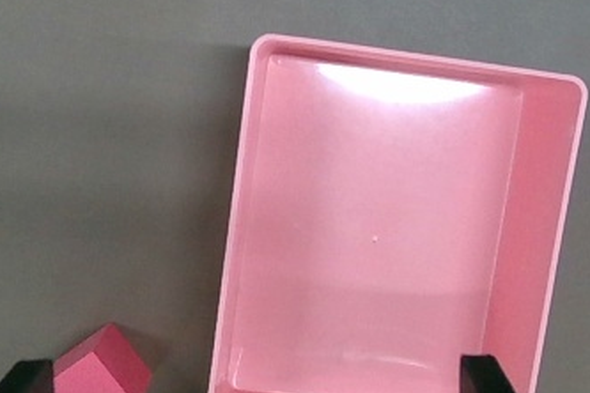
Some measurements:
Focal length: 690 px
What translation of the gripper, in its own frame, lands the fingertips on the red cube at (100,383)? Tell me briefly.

Should be 0.144 m left, 0.187 m down and 0.350 m forward.

